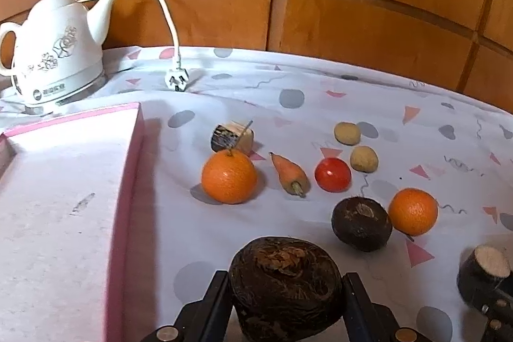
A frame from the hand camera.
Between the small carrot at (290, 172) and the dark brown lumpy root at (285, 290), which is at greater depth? small carrot
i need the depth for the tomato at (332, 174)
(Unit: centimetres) 23.4
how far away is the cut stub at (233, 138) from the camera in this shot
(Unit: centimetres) 23.1
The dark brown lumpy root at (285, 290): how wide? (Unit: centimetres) 4.2
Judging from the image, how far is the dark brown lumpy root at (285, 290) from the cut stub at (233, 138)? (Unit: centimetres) 16.0
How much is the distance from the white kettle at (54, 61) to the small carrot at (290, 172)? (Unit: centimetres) 36.3
